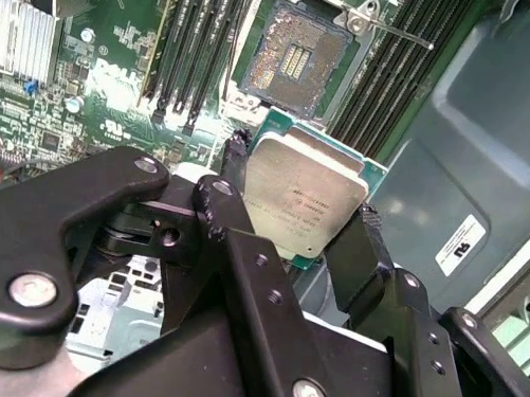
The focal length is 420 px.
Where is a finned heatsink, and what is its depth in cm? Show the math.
Pixel: (10, 29)
Edge pixels: (1, 70), (17, 0)
Size in pixels = √((17 - 1)² + (70 - 0)²) = 72 px
Physical size ≈ 4.3 cm
Depth = focal length × physical size / size in pixels = 420 × 4.3 / 72 = 25.1 cm
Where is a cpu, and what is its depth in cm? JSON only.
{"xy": [304, 194], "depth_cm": 14.7}
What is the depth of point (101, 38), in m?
0.25
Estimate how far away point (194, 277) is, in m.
0.10
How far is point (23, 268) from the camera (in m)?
0.06
